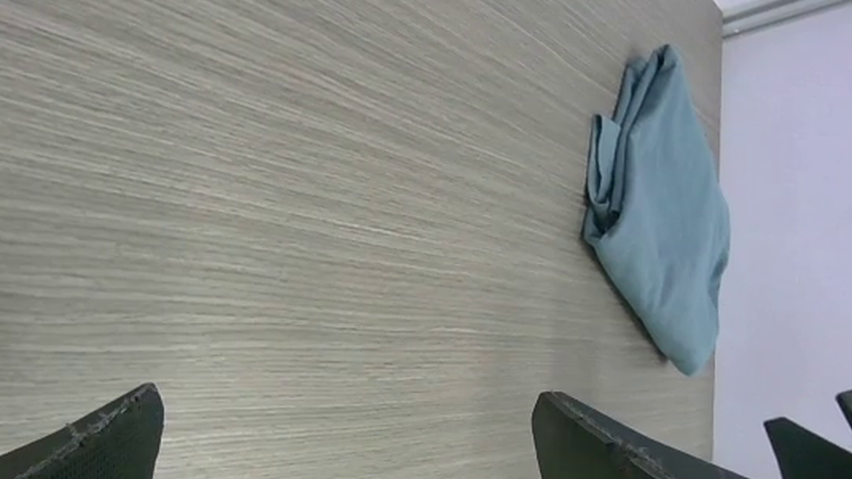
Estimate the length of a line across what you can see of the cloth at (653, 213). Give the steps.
Real size ≈ 26.7 cm
Opposite edges: (617, 103), (703, 366)
Apparent size = √((703 - 617)² + (366 - 103)²) = 277 px
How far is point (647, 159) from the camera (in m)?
0.54
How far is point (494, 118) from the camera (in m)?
0.42
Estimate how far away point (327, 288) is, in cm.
31.6
